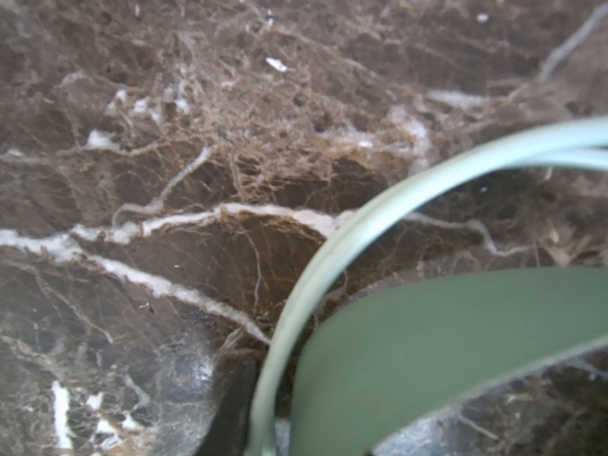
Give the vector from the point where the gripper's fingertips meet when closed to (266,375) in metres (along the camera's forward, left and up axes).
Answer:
(-0.010, 0.003, 0.005)

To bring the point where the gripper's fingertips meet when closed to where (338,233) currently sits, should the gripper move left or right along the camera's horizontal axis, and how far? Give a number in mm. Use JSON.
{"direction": "right", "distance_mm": 22}

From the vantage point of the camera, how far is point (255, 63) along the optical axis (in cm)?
9.0

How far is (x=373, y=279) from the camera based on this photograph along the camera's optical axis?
9.8cm

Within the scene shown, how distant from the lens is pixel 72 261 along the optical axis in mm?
89

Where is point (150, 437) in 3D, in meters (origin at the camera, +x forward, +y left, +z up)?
(0.095, 0.061, -0.077)

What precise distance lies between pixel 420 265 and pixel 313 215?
43mm

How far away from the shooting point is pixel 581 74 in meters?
0.099

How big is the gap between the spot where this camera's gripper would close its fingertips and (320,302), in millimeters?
30

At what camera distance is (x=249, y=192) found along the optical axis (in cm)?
9.2

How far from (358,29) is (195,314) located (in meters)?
0.113

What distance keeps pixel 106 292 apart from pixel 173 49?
0.287ft

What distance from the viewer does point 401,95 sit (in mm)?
95

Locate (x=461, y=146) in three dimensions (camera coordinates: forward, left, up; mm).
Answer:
(97, -56, 27)

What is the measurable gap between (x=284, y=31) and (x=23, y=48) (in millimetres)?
94

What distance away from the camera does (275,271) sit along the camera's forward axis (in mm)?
95

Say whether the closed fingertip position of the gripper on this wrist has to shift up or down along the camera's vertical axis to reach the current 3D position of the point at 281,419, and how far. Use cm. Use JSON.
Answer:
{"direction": "down", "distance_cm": 1.9}

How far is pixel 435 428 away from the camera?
0.103m

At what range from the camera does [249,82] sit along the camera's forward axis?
90 mm

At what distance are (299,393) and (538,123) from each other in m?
0.119

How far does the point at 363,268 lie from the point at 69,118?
4.70 inches

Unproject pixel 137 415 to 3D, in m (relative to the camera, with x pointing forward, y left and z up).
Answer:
(0.094, 0.066, -0.069)
